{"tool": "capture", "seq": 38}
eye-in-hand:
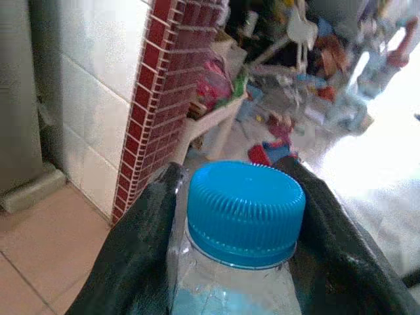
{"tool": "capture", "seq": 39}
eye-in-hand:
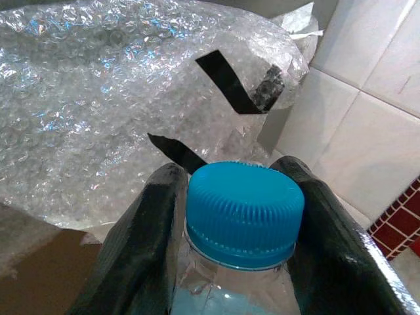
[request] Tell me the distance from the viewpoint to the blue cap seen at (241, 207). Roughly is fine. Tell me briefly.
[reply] About 6 centimetres.
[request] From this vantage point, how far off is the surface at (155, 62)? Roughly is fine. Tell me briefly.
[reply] About 17 centimetres.
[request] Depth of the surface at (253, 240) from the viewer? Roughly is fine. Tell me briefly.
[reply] 6 centimetres, roughly.
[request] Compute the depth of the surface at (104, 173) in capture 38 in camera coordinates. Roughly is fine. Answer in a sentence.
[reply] I'd say 86 centimetres.
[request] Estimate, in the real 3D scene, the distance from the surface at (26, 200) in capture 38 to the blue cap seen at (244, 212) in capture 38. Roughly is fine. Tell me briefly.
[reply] Around 103 centimetres, point to point.
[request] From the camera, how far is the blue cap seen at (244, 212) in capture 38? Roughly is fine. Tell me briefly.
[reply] About 6 centimetres.
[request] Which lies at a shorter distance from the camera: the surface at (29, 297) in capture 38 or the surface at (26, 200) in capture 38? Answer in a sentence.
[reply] It's the surface at (29, 297) in capture 38.
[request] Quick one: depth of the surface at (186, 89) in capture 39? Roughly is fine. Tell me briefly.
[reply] Close to 17 centimetres.
